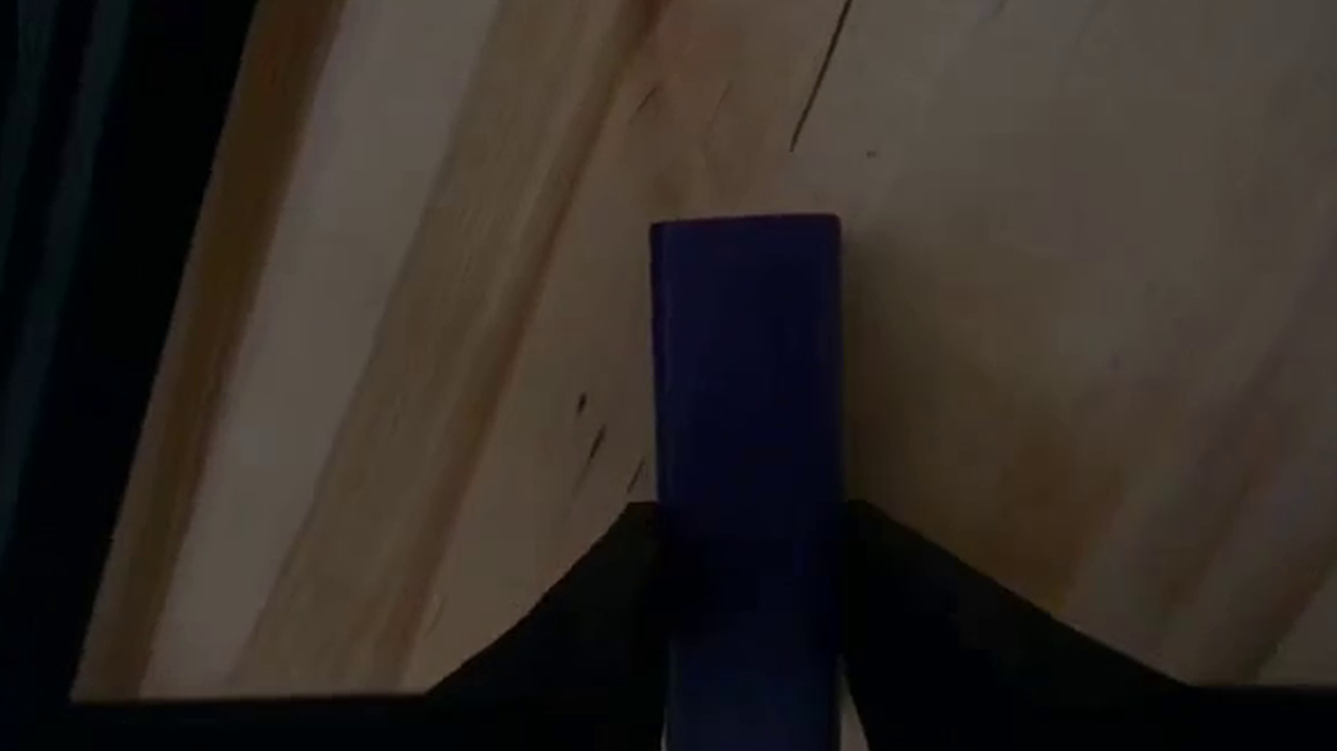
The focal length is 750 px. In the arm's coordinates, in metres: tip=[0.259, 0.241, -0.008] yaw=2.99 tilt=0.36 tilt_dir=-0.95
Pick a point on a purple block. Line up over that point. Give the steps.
Purple block: at (745, 450)
Going straight down, the gripper lands at: (756, 538)
Error right in the image ≈ 0.002 m
Error up in the image ≈ 0.015 m
Image right, in the arm's axes = (cos(yaw), sin(yaw)) = (cos(2.99), sin(2.99)) = (-0.989, 0.151)
Image up, in the arm's axes = (-sin(yaw), cos(yaw)) = (-0.151, -0.989)
Move = error right × image right + error up × image up = 0.002 × (-0.989, 0.151) + 0.015 × (-0.151, -0.989) = (-0.004, -0.015) m
New position = tip + move = (0.259, 0.241) + (-0.004, -0.015) = (0.255, 0.226) m
Length of the move = √((-0.004)² + (-0.015)²) = 0.016 m
Lined up before moving (within 0.02 m)? 0.016 < 0.02, so yes
